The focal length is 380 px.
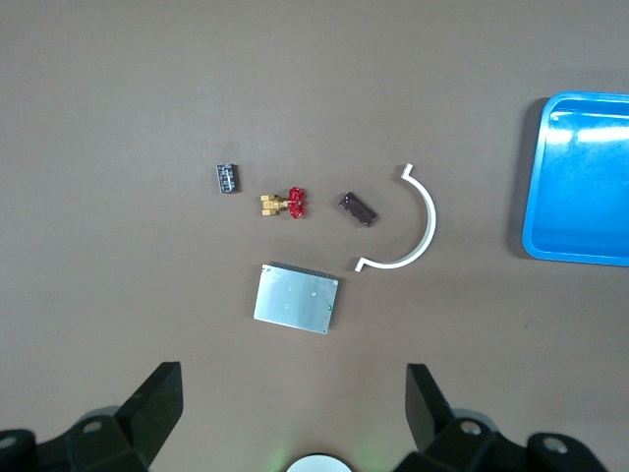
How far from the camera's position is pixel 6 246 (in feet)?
2.306

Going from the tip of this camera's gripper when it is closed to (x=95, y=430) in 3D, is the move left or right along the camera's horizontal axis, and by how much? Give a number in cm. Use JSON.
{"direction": "left", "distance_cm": 5.0}

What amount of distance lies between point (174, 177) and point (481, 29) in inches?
22.11

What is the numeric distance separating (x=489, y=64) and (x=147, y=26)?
0.565 metres

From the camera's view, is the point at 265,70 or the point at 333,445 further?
the point at 333,445

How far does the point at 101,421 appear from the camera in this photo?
0.353 ft

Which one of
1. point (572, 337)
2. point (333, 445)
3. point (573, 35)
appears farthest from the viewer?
point (333, 445)

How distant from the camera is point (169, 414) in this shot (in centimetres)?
14.0

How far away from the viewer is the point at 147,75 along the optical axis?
64.1cm

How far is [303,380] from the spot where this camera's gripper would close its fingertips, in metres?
0.581

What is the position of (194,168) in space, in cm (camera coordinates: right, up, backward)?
(-21.5, 12.4, -66.1)

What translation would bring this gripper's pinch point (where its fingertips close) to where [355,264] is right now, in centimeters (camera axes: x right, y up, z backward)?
(7.6, 2.0, -50.6)

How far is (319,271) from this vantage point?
677 millimetres

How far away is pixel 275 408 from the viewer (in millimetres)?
722

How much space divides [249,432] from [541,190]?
2.255 feet

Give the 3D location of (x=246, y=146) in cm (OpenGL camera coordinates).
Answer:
(-12.2, 16.1, -65.0)

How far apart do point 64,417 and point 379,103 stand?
84.8 centimetres

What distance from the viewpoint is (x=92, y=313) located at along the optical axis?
714mm

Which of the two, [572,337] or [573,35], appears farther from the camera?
[572,337]

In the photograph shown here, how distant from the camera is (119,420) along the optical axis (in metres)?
0.114

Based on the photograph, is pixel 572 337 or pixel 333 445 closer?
pixel 572 337

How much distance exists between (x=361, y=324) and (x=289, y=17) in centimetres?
53.2

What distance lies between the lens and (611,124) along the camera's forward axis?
60.8 cm

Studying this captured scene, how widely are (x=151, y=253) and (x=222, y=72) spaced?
0.340 metres

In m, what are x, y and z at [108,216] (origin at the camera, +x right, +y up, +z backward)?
(-0.377, 0.042, -0.683)

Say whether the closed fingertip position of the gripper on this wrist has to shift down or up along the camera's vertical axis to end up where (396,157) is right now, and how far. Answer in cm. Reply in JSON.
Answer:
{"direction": "up", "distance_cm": 20.0}

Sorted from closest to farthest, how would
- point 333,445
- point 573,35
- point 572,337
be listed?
point 573,35 < point 572,337 < point 333,445
